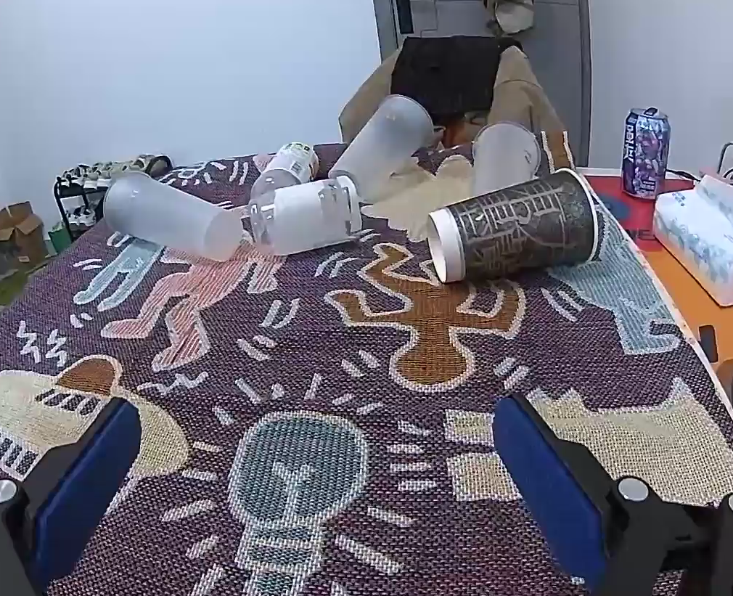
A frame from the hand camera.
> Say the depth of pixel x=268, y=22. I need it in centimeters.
155.2 cm
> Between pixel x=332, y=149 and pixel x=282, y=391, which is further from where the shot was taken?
pixel x=332, y=149
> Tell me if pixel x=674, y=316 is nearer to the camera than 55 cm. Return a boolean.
true
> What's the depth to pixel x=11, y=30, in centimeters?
146.7 cm
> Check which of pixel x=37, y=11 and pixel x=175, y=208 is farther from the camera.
pixel x=37, y=11
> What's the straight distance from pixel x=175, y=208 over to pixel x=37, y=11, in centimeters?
218.3 cm
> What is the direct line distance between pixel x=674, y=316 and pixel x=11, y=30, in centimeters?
279.6 cm
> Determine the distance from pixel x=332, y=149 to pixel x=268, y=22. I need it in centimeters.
133.7 cm
